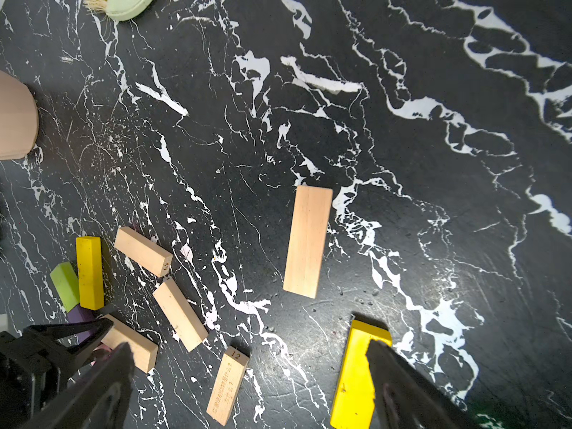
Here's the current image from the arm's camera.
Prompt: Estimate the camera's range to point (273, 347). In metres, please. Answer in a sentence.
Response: From the viewpoint of this photo, point (273, 347) is 0.244 m away.

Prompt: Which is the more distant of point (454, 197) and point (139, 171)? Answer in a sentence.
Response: Depth comparison of point (454, 197) and point (139, 171): the farther is point (139, 171).

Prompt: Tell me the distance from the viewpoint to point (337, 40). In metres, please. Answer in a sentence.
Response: Seen from the camera, point (337, 40) lies at a depth of 0.207 m.

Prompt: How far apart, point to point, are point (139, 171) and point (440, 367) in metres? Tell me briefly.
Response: Straight-line distance, point (139, 171) to point (440, 367): 0.344 m.

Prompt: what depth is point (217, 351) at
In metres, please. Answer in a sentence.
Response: The depth of point (217, 351) is 0.261 m.

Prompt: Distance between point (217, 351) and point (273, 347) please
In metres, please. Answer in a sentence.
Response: The straight-line distance between point (217, 351) and point (273, 347) is 0.068 m.

